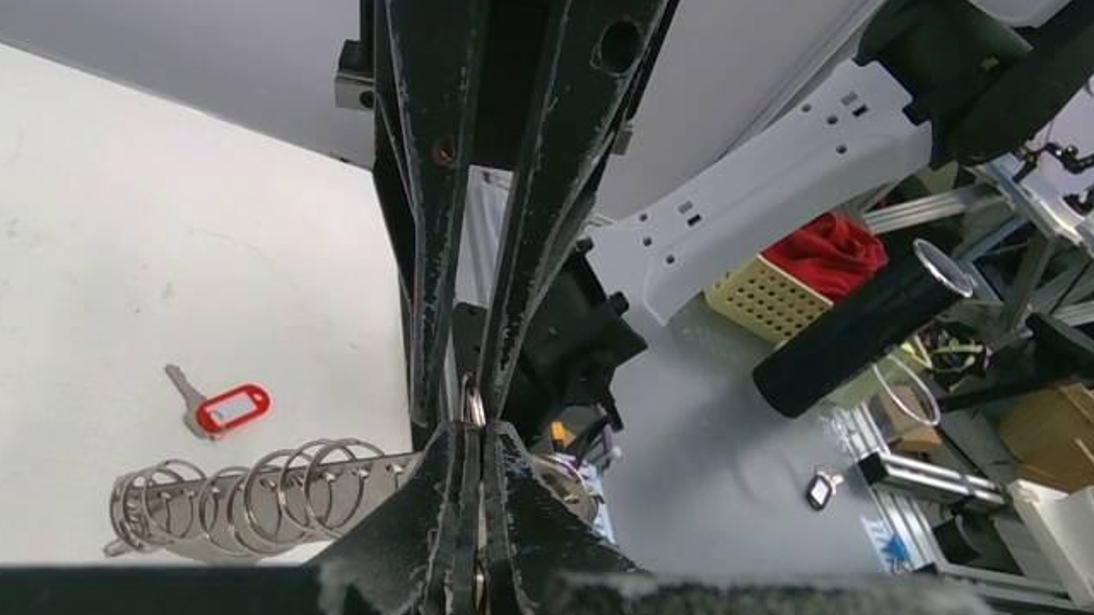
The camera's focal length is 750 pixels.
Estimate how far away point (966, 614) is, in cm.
3.3
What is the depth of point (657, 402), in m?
0.675
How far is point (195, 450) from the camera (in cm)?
41.7
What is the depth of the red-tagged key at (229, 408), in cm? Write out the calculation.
Actual size ≈ 4.5 cm
Edges: (199, 421), (267, 394)
Size in the image = √((267 − 199)² + (421 − 394)²) = 73 px
Distance = focal length × actual size ÷ size in the image = 750 × 4.5 ÷ 73 = 46.2 cm
